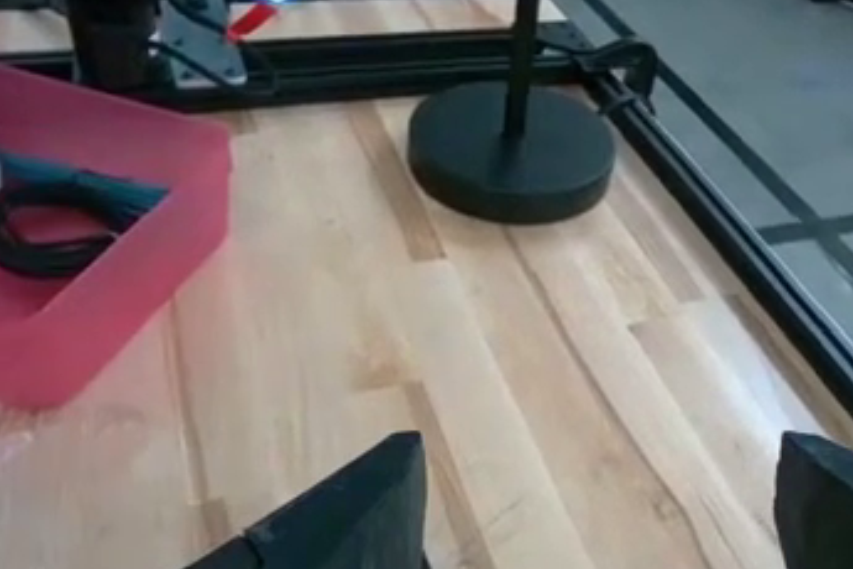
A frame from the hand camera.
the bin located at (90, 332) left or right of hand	left
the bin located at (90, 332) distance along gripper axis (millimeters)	279
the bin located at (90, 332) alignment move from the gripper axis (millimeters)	left 236; down 83
